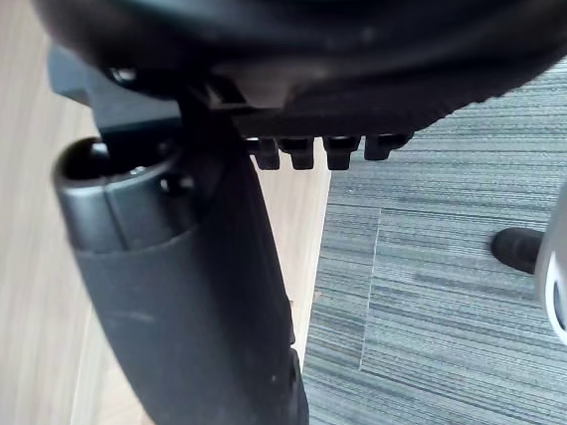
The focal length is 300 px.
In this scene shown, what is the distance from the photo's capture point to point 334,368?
0.584 m

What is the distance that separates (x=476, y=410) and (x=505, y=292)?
0.199 m

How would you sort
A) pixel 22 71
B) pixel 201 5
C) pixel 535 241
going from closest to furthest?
pixel 201 5
pixel 22 71
pixel 535 241

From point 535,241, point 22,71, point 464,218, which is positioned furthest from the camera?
point 464,218

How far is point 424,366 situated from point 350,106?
0.590 m

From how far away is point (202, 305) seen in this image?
0.058m

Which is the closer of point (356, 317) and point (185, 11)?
point (185, 11)

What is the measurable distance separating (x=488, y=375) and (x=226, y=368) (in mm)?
581

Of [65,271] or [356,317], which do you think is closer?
[65,271]

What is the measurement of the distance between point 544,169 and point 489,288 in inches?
8.51

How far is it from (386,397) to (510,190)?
426 millimetres

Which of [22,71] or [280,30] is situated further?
[22,71]

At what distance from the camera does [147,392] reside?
0.215 feet

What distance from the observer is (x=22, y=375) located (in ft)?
0.817

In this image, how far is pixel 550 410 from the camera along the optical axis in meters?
0.425

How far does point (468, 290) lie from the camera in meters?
0.496

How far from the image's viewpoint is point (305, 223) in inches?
23.26

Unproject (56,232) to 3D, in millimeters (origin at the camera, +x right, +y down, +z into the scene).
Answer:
(-185, 16, 257)

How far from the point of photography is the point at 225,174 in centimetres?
5.9

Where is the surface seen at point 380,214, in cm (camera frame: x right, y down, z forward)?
(19.2, 0.4, 57.9)

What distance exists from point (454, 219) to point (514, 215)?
3.61 inches

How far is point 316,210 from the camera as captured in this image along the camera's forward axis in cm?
60.3

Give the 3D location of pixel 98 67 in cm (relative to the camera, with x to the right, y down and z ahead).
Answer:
(-3.0, -2.3, 5.0)
